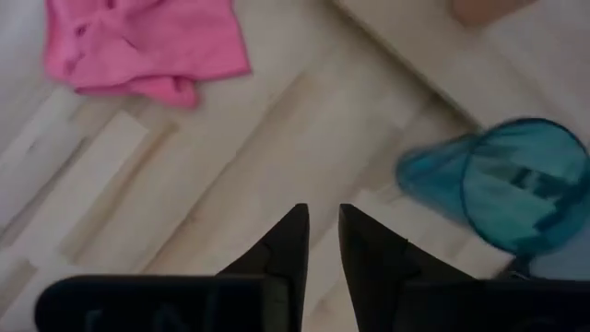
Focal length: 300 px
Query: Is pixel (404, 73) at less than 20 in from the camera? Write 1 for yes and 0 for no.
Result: 1
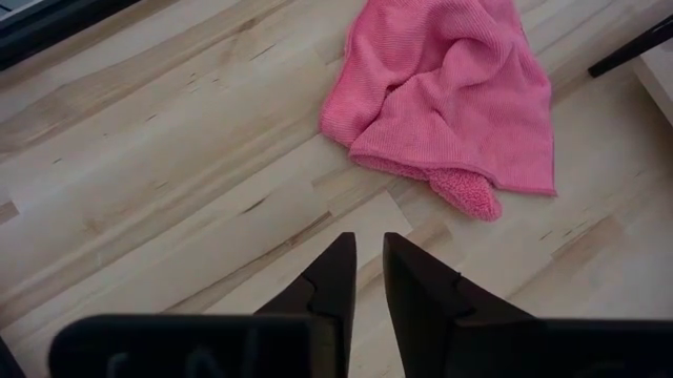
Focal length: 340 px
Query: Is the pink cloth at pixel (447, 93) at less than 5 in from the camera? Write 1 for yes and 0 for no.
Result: 0
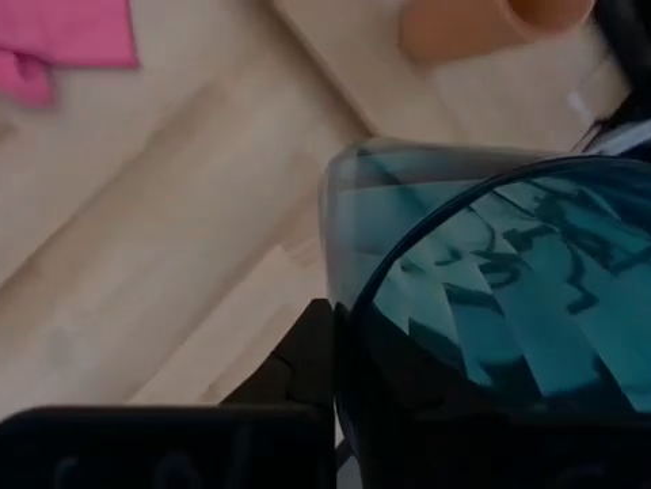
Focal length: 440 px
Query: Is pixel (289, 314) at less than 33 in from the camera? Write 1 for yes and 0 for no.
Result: 1
